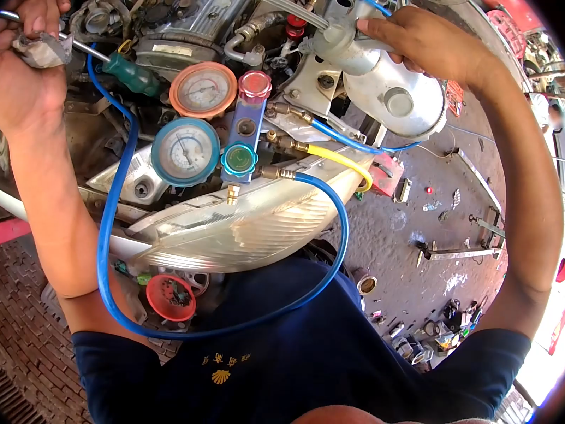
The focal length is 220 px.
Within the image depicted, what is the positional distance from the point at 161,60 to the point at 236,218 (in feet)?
1.086

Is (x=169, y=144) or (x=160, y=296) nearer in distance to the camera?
(x=169, y=144)

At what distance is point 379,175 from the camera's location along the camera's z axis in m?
1.233

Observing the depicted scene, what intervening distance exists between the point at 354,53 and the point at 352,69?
0.096 ft

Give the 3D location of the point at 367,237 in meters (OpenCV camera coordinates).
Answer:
(0.655, 0.195, 1.577)

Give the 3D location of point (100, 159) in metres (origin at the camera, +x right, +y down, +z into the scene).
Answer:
(-0.388, -0.114, 0.333)

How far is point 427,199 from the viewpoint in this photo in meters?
1.572

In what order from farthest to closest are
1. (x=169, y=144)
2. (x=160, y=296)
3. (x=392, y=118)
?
(x=160, y=296) > (x=392, y=118) > (x=169, y=144)

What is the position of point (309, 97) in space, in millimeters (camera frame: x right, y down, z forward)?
(42, -169, 289)

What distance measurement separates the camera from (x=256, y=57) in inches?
10.54

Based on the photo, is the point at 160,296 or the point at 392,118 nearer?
the point at 392,118

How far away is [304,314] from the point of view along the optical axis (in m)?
0.292

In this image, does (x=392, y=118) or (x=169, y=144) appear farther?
(x=392, y=118)

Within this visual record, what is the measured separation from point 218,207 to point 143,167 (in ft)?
0.392

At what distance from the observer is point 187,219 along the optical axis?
25.7 cm

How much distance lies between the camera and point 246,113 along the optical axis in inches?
9.08

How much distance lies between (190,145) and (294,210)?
15.8cm

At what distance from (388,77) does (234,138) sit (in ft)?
0.718

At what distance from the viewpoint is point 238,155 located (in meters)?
0.201

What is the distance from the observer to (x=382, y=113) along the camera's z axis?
0.904 feet

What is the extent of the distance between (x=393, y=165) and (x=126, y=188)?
1324 mm

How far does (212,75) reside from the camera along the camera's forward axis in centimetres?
22.3

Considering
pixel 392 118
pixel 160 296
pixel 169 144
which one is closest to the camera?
pixel 169 144
